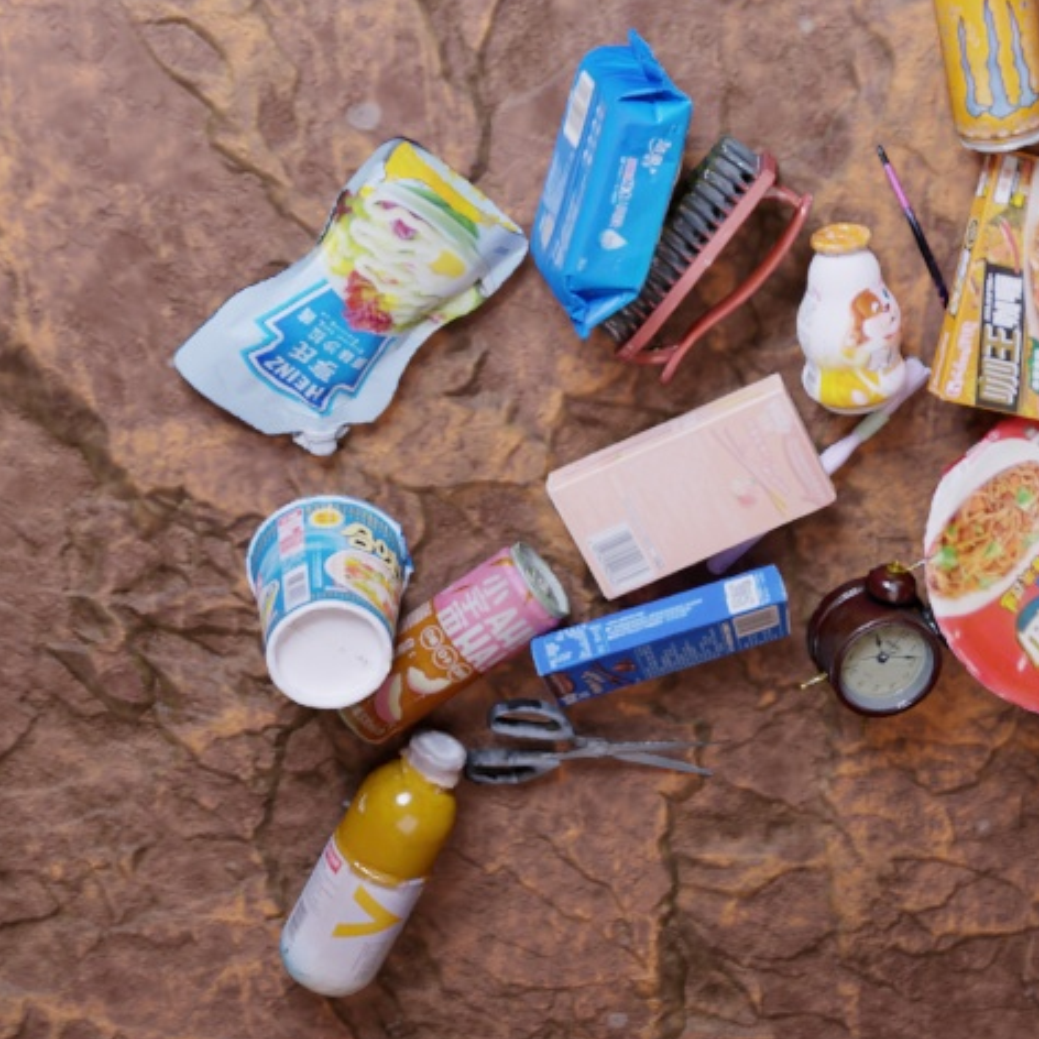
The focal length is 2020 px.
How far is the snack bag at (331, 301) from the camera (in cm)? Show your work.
Opposite edges: (476, 187), (242, 421)
Actual span ≈ 18.7 cm
Span in pixels = sqrt((476 - 242)^2 + (421 - 187)^2) = 331 px
Distance from the camera = focal length * actual span / span in pixels = 2020 * 18.7 / 331 = 114.1 cm
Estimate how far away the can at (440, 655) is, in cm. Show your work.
Opposite edges: (341, 717), (552, 570)
Actual span ≈ 15.8 cm
Span in pixels = sqrt((552 - 341)^2 + (717 - 570)^2) = 257 px
Distance from the camera = focal length * actual span / span in pixels = 2020 * 15.8 / 257 = 124.2 cm
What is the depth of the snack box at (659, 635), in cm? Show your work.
Opposite edges: (538, 674), (788, 594)
Actual span ≈ 16.4 cm
Span in pixels = sqrt((788 - 538)^2 + (674 - 594)^2) = 262 px
Distance from the camera = focal length * actual span / span in pixels = 2020 * 16.4 / 262 = 126.4 cm
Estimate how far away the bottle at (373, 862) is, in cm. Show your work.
Opposite edges: (446, 734), (309, 989)
Actual span ≈ 18.5 cm
Span in pixels = sqrt((446 - 309)^2 + (989 - 734)^2) = 289 px
Distance from the camera = focal length * actual span / span in pixels = 2020 * 18.5 / 289 = 129.3 cm
